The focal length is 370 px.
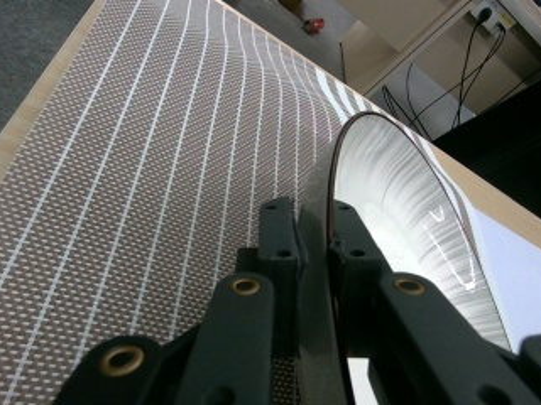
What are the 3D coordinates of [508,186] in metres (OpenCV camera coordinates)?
(0.955, -0.064, 1.453)

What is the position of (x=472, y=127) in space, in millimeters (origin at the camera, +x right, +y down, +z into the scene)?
(833, -310, 1494)

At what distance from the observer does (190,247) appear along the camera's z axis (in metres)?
0.141

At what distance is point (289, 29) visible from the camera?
1.802 m

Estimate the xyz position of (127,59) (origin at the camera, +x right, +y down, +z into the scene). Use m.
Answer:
(-0.066, -0.066, 0.170)

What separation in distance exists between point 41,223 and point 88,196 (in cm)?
1.8

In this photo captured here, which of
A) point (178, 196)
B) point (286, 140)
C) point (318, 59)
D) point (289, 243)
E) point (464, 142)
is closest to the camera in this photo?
point (289, 243)

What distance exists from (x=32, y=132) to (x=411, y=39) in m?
1.656

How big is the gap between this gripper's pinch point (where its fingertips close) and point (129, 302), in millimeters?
62

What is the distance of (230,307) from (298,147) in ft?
0.509

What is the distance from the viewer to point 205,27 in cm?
22.4

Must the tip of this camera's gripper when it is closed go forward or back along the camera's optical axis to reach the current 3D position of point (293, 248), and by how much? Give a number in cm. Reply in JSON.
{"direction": "back", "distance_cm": 2.9}

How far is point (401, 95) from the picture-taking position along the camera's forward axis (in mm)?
2180

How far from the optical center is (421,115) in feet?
6.950

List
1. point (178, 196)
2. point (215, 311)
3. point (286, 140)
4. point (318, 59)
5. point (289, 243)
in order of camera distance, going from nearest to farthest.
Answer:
point (215, 311) → point (289, 243) → point (178, 196) → point (286, 140) → point (318, 59)

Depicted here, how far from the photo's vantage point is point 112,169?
5.47 inches

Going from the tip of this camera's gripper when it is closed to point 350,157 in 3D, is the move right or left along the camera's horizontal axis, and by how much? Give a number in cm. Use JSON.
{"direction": "right", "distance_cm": 2.6}

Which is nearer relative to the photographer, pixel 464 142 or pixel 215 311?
pixel 215 311

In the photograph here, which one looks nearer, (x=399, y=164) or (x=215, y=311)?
(x=215, y=311)

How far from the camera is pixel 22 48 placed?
89.8 centimetres

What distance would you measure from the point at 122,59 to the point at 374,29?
1539 mm

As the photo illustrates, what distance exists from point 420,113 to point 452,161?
192.3 centimetres

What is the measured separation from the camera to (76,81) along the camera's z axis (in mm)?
150

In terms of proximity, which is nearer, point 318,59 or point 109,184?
point 109,184

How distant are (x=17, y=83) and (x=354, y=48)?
1.570 meters

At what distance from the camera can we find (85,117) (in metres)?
0.144

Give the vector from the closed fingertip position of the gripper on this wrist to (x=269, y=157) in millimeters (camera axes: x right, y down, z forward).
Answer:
(-11, -31, 79)
